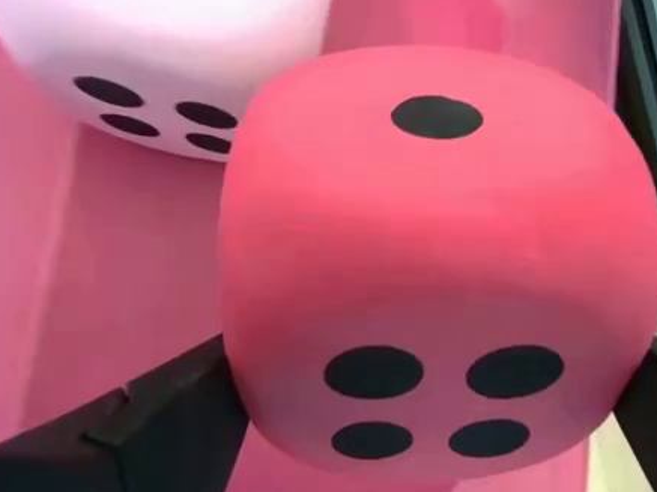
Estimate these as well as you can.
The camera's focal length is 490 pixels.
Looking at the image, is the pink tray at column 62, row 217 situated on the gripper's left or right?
left

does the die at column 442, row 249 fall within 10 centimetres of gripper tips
Yes

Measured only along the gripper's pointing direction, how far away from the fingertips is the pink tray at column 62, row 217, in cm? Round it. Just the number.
7

